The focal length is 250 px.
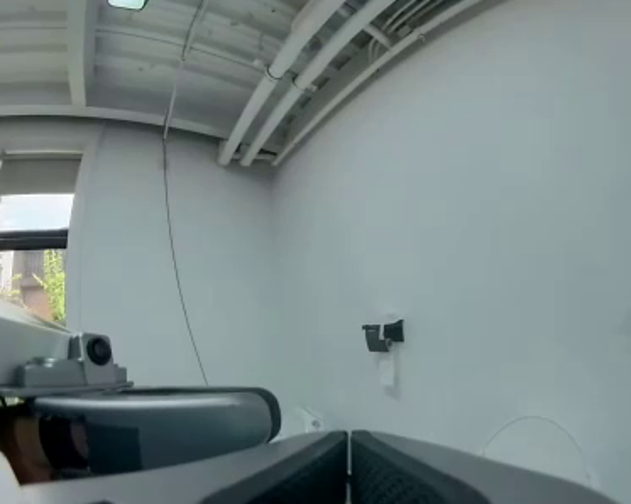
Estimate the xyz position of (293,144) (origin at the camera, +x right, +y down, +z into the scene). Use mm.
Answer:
(-178, -839, 1997)

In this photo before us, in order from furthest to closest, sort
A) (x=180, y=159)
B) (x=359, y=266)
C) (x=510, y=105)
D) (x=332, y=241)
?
(x=180, y=159) > (x=332, y=241) > (x=359, y=266) > (x=510, y=105)

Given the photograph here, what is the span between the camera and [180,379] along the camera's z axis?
1446mm

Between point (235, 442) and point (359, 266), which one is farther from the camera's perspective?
point (359, 266)

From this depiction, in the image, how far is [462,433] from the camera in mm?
757

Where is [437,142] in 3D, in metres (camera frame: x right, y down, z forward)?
(0.528, -0.508, 1.063)

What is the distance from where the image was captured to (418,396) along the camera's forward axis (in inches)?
37.63

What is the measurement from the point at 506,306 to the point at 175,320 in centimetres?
182.3

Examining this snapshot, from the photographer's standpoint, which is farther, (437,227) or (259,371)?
(259,371)

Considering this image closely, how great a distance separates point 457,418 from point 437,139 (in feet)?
3.992

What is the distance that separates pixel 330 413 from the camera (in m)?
1.398

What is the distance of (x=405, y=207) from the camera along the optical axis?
45.90 inches

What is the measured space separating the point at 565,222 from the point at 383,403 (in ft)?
3.648

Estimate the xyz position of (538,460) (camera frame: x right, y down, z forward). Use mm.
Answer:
(546, 491, 352)

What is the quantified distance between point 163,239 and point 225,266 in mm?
478

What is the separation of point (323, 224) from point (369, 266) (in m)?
0.486

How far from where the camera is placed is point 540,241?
0.684 m

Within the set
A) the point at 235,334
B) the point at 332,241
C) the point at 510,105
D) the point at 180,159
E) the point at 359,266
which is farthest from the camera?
the point at 180,159

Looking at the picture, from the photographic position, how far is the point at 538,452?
0.362m

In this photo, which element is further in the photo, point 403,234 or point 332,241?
point 332,241

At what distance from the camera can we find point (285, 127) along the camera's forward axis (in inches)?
89.62

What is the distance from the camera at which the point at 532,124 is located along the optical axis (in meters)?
0.732

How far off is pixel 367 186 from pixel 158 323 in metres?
1.528
